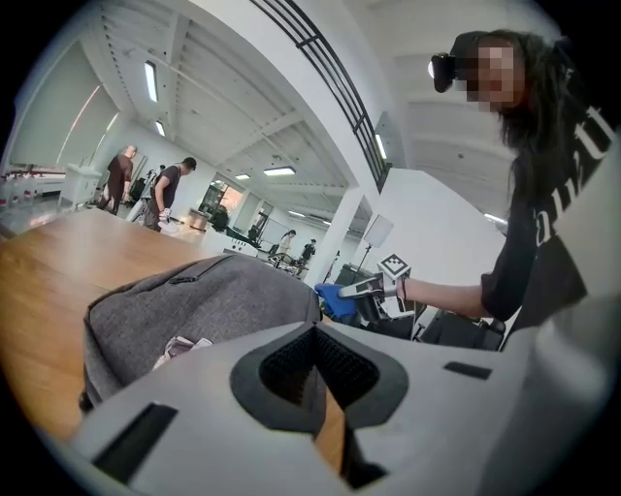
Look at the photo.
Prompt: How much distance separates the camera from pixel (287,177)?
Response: It's roughly 3.67 metres from the lens.

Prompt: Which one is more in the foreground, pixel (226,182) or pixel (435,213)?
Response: I'd say pixel (435,213).

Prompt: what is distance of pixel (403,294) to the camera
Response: 0.31 metres or so.

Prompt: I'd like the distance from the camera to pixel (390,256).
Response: The camera is 0.36 metres from pixel (390,256).

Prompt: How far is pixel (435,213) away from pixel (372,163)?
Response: About 1.67 metres, straight-line.

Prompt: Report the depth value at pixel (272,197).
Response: The camera is 4.51 metres from pixel (272,197).

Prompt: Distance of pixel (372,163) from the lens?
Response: I'd say 2.76 metres.

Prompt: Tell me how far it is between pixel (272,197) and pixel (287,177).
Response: I'd say 1.08 metres.

